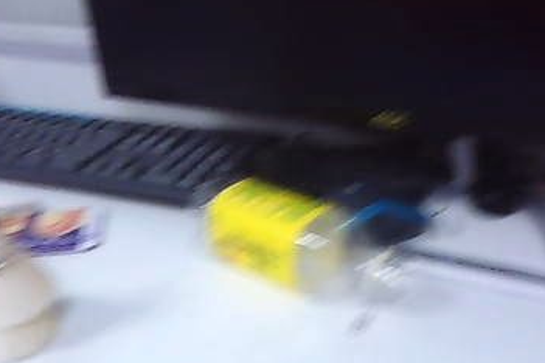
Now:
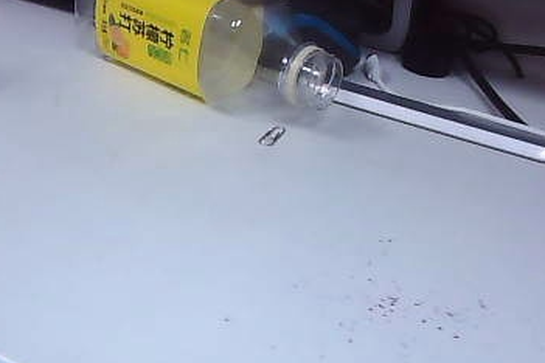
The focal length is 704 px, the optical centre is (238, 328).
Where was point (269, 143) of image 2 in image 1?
[359, 329]
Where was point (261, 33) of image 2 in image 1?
[340, 241]
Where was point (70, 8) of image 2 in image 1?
[188, 208]
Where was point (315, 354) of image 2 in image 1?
out of view
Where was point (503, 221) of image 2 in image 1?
out of view
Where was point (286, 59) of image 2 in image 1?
[364, 264]
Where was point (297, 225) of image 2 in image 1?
out of view
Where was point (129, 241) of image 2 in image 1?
out of view
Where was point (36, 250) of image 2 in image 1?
out of view
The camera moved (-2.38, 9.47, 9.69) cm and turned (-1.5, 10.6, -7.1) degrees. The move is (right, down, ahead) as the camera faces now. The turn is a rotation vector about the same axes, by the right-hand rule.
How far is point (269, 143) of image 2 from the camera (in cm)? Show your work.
Match in image 1: (359, 329)
Lens distortion: small
Corrected for the turn = (359, 329) rotated by (1.5, -10.6, 7.1) degrees = (228, 317)
Disparity in y = 317 - 143 = 174 px
Pixels from centre = 317 - 328 = -11 px
Depth = (focal length × move down - pixels from centre × move ahead) / disparity = (704 × 9.47 - (-11) × 9.69) / 174 = (6666.88 - (-106.59)) / 174 = 6773.47 / 174 = 38.9 cm
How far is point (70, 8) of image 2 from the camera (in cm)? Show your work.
Match in image 1: (188, 208)
Lens distortion: small
Corrected for the turn = (188, 208) rotated by (1.5, -10.6, 7.1) degrees = (71, 171)
Disparity in y = 171 - 8 = 163 px
Pixels from centre = 171 - 328 = -157 px
Depth = (focal length × move down - pixels from centre × move ahead) / disparity = (704 × 9.47 - (-157) × 9.69) / 163 = (6666.88 - (-1521.33)) / 163 = 8188.21 / 163 = 50.2 cm
